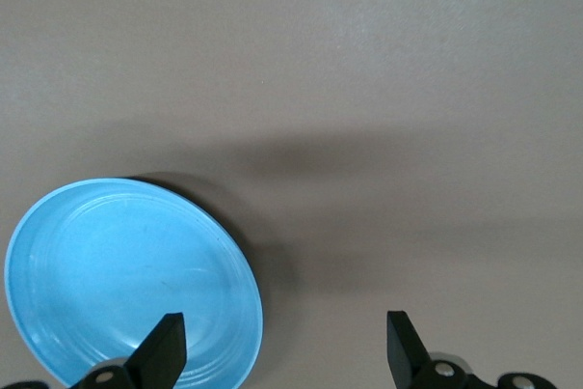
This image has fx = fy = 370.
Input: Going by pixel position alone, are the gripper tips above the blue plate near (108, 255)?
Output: no
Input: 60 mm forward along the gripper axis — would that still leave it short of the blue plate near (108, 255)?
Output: yes
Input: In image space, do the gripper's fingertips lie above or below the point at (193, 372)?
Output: above
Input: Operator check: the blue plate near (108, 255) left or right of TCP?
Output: left
